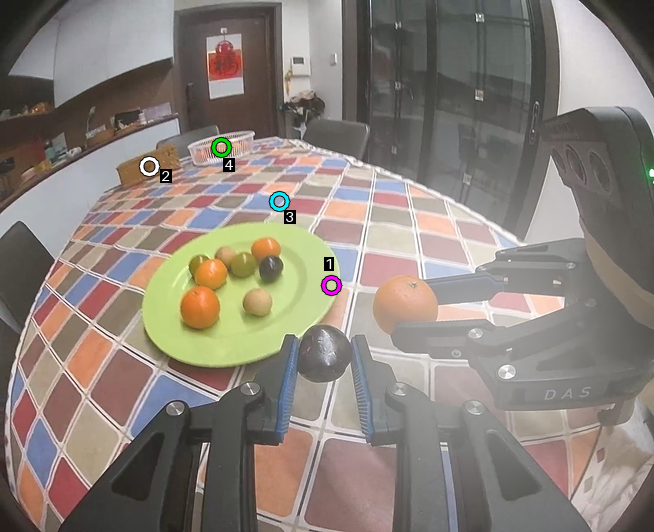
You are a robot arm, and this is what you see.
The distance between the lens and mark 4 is 76.0 cm.
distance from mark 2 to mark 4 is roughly 29.4 cm
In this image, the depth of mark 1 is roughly 24.2 cm.
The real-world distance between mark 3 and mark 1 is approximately 27.1 cm.
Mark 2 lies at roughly 70.5 cm from the camera.
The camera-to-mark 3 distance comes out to 44.8 cm.
